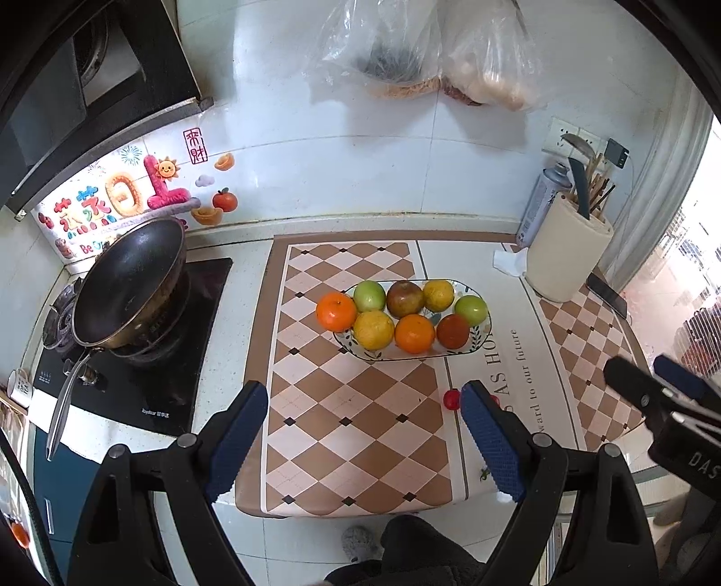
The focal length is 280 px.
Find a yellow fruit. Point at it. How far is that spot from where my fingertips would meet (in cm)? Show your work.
Where the fingertips would meet: pixel (362, 377), depth: about 13.1 cm
Yellow fruit: pixel (374, 328), depth: about 39.9 cm
Forward = object depth - fingertip depth = 39.9 - 13.1 = 26.8 cm
Right of the fingertips: about 1.7 cm
Down from the fingertips: about -0.2 cm
Straight-line distance = sqrt(forward^2 + right^2 + down^2) = sqrt(26.8^2 + 1.7^2 + (-0.2)^2) = 26.9 cm
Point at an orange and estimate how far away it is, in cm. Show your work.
Pixel: (414, 330)
Opposite edges: (394, 334), (435, 334)
Apparent size = 435 - 394 = 41 px
Physical size: about 6.1 cm
Distance from the camera = focal length * physical size / apparent size = 280 * 6.1 / 41 = 41.7 cm
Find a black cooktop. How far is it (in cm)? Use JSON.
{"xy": [153, 397], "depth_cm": 37.0}
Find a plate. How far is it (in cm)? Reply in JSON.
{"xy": [479, 332], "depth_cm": 44.4}
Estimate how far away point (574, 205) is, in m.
0.395
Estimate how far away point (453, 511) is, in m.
0.853
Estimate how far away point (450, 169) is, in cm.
50.9
